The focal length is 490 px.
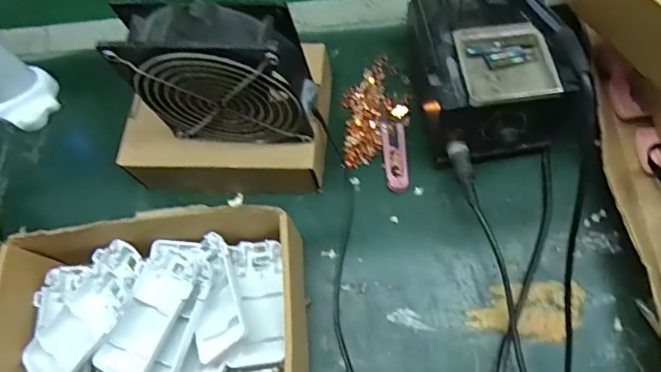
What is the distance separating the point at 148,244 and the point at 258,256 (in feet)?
0.28

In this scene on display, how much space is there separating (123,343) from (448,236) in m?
0.27

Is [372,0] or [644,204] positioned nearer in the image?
[644,204]

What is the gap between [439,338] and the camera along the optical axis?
1.278 ft

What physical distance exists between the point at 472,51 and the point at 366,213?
0.17m

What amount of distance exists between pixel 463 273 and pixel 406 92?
189 mm

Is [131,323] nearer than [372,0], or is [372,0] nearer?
[131,323]

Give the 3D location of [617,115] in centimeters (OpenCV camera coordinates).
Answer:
(27.2, -6.7, 43.5)

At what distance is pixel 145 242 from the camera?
41.1 centimetres

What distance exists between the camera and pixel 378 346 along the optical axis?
395 mm

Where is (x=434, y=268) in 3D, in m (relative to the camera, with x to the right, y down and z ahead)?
(0.090, 0.071, 0.411)

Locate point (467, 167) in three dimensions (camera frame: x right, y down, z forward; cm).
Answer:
(11.5, -1.6, 39.8)

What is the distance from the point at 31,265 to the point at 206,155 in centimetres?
15.6

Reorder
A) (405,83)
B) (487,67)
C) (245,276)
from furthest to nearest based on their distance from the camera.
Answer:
(405,83)
(245,276)
(487,67)

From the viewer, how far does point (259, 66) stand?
324 millimetres

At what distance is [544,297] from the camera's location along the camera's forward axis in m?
0.39

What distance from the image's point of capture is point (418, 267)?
0.41 meters

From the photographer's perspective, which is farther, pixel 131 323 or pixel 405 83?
pixel 405 83

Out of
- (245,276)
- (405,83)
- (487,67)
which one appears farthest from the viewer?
(405,83)

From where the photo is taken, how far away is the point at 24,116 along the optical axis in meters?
0.52

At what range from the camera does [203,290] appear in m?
0.38

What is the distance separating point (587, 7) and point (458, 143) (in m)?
0.14

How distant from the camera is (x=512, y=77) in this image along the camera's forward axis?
0.37 m
